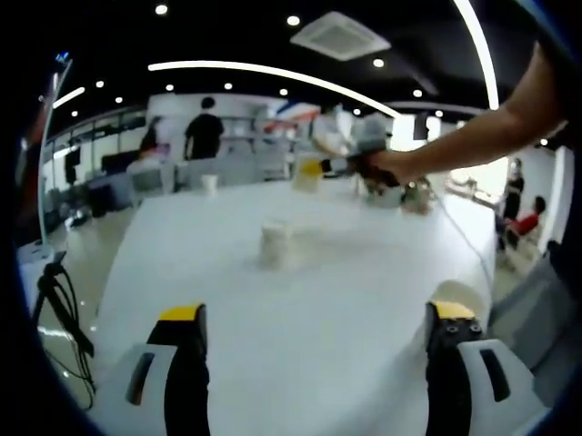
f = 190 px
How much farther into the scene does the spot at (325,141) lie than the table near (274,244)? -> 132.7 centimeters
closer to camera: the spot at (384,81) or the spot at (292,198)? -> The spot at (292,198)
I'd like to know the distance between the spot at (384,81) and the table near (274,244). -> 464.0 centimeters
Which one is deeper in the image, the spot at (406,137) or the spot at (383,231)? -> The spot at (406,137)
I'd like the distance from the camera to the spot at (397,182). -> 38.9 centimeters
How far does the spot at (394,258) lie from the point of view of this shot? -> 44.2 centimeters
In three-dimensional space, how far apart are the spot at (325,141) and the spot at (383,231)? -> 134.5 centimeters
